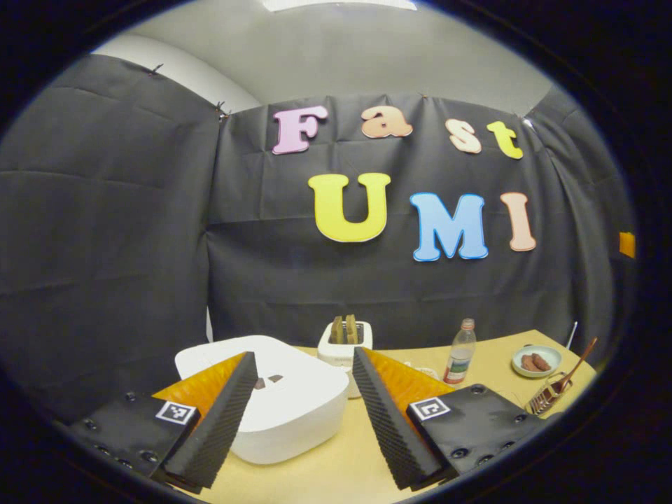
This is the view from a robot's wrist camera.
Assess if the surface at (241, 146) is at a larger distance from the camera than the surface at (367, 280). Answer in JSON.
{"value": true}

From where this photo was taken, how far away is the surface at (357, 295)? Use centimeters. Answer in JSON.
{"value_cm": 85.8}

Need depth of the surface at (292, 215) from the camera. Use centimeters. Answer in JSON.
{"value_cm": 91.2}

the camera and the surface at (367, 117) less than 40 centimeters apart? Answer in JSON.
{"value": false}

distance from the surface at (241, 146) to the surface at (176, 102)? Use centimeters. Answer in JSON.
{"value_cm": 49.9}

How much is the distance from the surface at (357, 295) to the surface at (367, 117)? Use centimeters. Answer in JSON.
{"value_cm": 93.6}

How far is the surface at (285, 330) from me, looking through this camera? Use centimeters. Answer in JSON.
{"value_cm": 88.1}

